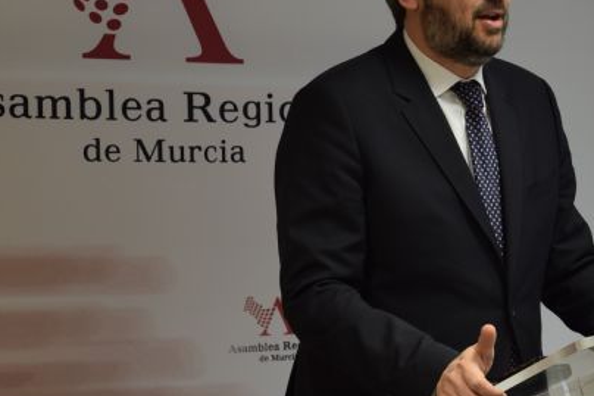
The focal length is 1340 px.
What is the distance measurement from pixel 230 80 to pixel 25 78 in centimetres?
67

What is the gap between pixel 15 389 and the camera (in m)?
3.91

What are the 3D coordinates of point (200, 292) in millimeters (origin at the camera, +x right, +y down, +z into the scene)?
(-302, 295, 4197)

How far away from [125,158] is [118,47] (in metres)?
0.34

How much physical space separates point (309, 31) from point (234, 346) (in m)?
1.07

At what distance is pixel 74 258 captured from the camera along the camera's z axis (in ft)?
13.1

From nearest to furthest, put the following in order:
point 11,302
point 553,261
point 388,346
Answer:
point 388,346 < point 553,261 < point 11,302

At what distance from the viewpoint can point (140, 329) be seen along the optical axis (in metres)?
4.09

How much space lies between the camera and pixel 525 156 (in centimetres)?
274

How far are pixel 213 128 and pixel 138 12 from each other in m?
0.44

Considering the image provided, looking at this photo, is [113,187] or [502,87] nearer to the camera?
[502,87]

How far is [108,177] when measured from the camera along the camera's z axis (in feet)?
13.4

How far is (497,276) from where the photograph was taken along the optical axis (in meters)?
2.59

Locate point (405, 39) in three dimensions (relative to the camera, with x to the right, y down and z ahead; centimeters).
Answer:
(23, -33, 282)

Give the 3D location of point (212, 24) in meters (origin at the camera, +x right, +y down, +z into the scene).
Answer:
(-0.27, -0.56, 4.30)

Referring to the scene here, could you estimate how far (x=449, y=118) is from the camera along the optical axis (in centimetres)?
272

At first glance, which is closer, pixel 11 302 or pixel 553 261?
pixel 553 261

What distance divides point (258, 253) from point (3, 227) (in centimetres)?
83

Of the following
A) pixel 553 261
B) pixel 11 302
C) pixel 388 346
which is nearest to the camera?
pixel 388 346

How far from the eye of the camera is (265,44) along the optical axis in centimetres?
439

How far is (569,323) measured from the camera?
2803 millimetres

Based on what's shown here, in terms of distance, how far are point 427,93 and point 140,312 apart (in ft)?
5.52
